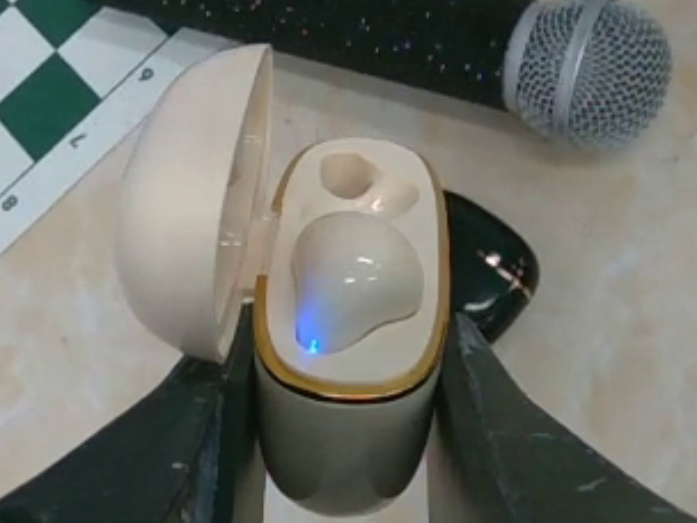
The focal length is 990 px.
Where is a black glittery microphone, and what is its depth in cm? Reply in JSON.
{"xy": [546, 60], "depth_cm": 30.6}
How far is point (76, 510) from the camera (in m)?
0.076
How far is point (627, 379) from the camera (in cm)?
31.0
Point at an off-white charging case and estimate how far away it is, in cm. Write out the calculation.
Position in the image: (351, 313)
Edge pixels: (163, 95), (427, 416)
Size in pixels = sqrt((427 - 163)**2 + (416 - 95)**2) = 416 px
True size ~ 4.9 cm
Depth = focal length * true size / size in pixels = 990 * 4.9 / 416 = 11.7 cm
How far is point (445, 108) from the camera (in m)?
0.361
